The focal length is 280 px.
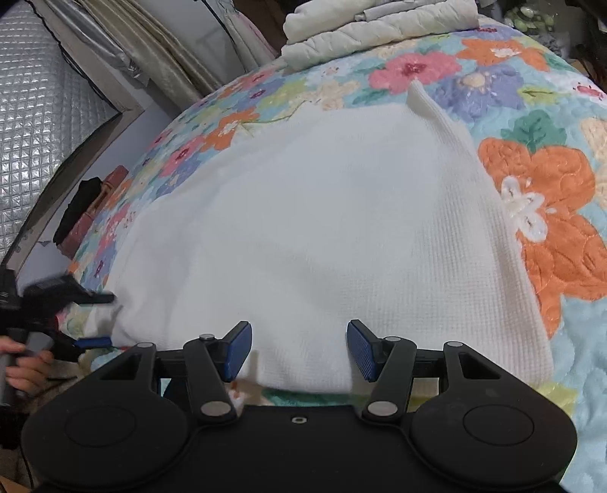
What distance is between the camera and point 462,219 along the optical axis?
15.2 cm

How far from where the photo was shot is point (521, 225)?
15.4 cm

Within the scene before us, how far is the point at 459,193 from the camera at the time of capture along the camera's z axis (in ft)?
0.542

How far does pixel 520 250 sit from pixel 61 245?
4.786 feet

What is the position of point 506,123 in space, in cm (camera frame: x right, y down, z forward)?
(20.4, -13.9, 19.7)

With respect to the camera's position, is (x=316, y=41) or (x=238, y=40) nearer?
(x=316, y=41)

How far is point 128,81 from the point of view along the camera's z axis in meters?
1.259

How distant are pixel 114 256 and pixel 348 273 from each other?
0.555m

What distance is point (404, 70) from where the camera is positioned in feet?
1.176

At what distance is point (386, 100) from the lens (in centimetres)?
33.0

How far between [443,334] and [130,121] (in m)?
1.892

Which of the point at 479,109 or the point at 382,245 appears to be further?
the point at 479,109

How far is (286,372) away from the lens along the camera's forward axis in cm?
16.2

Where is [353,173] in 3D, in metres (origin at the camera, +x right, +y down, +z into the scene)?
(0.047, -0.080, 0.238)

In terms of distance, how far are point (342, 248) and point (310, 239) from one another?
0.030m

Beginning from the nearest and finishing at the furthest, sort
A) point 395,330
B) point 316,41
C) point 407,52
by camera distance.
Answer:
point 395,330
point 407,52
point 316,41

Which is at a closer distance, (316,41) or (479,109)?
(479,109)

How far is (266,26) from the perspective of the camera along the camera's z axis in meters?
0.990

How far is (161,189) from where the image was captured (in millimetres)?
564

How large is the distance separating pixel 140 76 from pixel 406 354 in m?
1.949

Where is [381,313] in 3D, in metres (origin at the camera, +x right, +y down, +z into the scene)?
(0.045, 0.027, 0.150)

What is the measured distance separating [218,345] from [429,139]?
9.31 inches

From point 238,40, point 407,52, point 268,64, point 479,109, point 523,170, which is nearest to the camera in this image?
point 523,170
